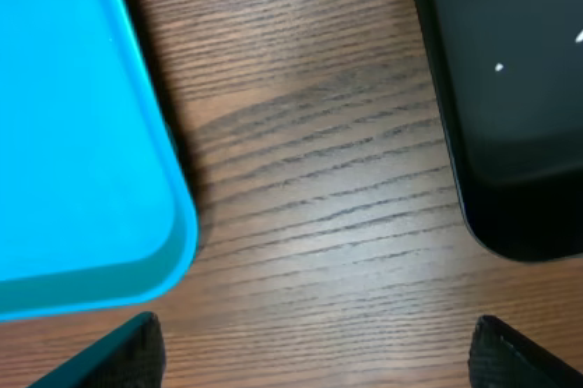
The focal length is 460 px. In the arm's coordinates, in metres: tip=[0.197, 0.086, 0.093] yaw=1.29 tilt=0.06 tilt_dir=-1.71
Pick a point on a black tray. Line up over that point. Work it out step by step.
Black tray: pixel (572, 190)
Going straight down, the gripper lands at: (331, 151)
Offset right in the picture ≈ 0.094 m
Offset up in the picture ≈ -0.007 m
Picture right, in the arm's axes = (cos(yaw), sin(yaw)) = (cos(1.29), sin(1.29)) = (0.277, 0.961)
Picture up, in the arm's axes = (-sin(yaw), cos(yaw)) = (-0.961, 0.277)
Move = offset right × picture right + offset up × picture up = 0.094 × (0.277, 0.961) + (-0.007) × (-0.961, 0.277) = (0.033, 0.088) m
Goal = tip + move = (0.197, 0.086) + (0.033, 0.088) = (0.230, 0.174) m
Distance to move = √(0.033² + 0.088²) = 0.094 m
Lined up before moving (within 0.02 m)? 0.094 ≥ 0.02, so no
